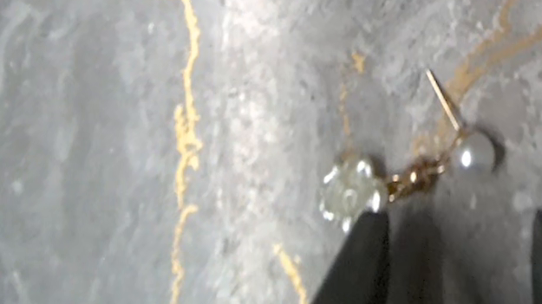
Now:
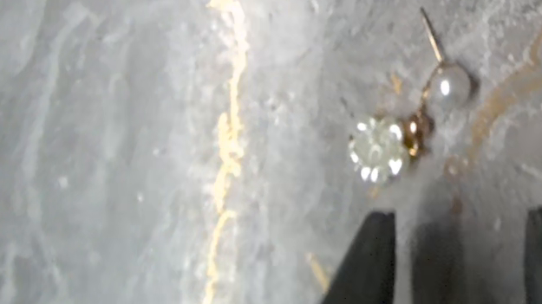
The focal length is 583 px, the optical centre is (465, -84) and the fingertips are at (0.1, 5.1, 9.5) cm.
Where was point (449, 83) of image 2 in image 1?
[414, 57]
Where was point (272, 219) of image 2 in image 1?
[236, 211]
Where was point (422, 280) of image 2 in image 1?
[400, 267]
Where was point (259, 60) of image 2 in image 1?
[211, 46]
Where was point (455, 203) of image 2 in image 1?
[427, 184]
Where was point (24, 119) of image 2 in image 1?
out of view
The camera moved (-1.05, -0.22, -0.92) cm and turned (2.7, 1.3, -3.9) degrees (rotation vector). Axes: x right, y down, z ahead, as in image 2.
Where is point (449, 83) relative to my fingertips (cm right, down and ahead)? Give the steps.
In image 1: (414, 57)
Lens distortion: small
With the camera's turn undone = (414, 57) rotated by (-2.7, -1.3, 3.9) degrees = (389, 82)
Disparity in x = 389 − 449 = -60 px
Pixels from centre = 389 − 465 = -76 px
Depth = (focal length × move right − pixels from centre × move ahead) ÷ disparity = (583 × (-1.05) − (-76) × (-0.92)) ÷ (-60) = (-612.15 − 69.92) ÷ (-60) = -682.07 ÷ (-60) = 11.4 cm
Right of the camera ≈ -0.3 cm
Down from the camera ≈ 3.1 cm
From the fingertips = (right, down, depth) − fingertips = (-0.3, 3.1, 11.4) − (0.1, 5.1, 9.5) = (-0.4, -2.0, 1.9) cm
Between the fingers? no
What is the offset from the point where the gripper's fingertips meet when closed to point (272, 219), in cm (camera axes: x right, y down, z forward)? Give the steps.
In image 1: (236, 211)
Lens distortion: small
With the camera's turn undone = (236, 211) rotated by (-2.7, -1.3, 3.9) degrees = (193, 232)
Disparity in x = 193 − 272 = -79 px
Pixels from centre = 193 − 465 = -272 px
Depth = (focal length × move right − pixels from centre × move ahead) ÷ disparity = (583 × (-1.05) − (-272) × (-0.92)) ÷ (-79) = (-612.15 − 250.24) ÷ (-79) = -862.39 ÷ (-79) = 10.9 cm
Right of the camera ≈ -3.6 cm
Down from the camera ≈ 5.3 cm
From the fingertips = (right, down, depth) − fingertips = (-3.6, 5.3, 10.9) − (0.1, 5.1, 9.5) = (-3.7, 0.2, 1.4) cm
Between the fingers? maybe
